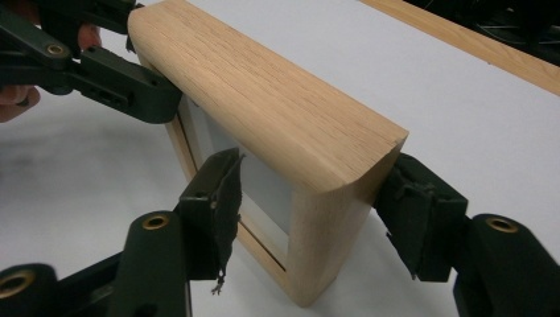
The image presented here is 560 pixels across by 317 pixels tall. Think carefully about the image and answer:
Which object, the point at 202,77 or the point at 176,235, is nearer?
the point at 176,235

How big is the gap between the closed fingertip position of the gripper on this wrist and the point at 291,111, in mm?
42

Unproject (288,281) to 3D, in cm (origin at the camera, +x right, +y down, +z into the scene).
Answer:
(0.4, 6.0, 14.0)

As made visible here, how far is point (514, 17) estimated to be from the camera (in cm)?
155.0

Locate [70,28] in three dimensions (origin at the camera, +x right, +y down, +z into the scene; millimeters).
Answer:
(-112, -70, 153)

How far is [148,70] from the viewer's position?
122mm

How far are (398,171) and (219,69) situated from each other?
0.063 meters

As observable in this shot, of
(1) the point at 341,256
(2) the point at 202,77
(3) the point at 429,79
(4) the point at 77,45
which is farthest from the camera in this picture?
(3) the point at 429,79

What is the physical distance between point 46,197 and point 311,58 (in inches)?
10.53

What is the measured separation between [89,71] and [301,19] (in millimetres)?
315

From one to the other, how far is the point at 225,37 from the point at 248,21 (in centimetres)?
30.4

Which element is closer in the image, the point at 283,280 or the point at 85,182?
the point at 283,280

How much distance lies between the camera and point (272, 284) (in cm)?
16.6

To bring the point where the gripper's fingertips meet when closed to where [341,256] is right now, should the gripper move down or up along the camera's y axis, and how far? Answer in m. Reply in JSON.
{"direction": "down", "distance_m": 0.040}

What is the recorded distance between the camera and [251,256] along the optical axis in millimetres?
176

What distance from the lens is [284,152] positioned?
0.224 feet

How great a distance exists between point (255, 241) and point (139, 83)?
0.094 metres

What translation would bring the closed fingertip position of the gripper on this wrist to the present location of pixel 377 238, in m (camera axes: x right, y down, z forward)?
(0.053, 0.045, 0.070)

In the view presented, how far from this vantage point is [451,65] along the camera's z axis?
306 mm

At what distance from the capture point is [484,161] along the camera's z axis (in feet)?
0.728

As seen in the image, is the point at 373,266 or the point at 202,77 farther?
the point at 373,266

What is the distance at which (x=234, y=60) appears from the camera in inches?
3.58

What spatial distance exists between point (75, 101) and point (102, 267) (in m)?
0.271

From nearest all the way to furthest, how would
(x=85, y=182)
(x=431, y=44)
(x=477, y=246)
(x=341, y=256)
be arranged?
1. (x=477, y=246)
2. (x=341, y=256)
3. (x=85, y=182)
4. (x=431, y=44)

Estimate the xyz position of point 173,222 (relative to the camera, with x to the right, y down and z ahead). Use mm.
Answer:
(-23, 14, 62)

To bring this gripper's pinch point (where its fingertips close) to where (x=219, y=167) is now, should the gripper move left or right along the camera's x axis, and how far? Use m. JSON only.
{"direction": "left", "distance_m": 0.025}

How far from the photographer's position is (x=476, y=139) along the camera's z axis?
23.7 cm
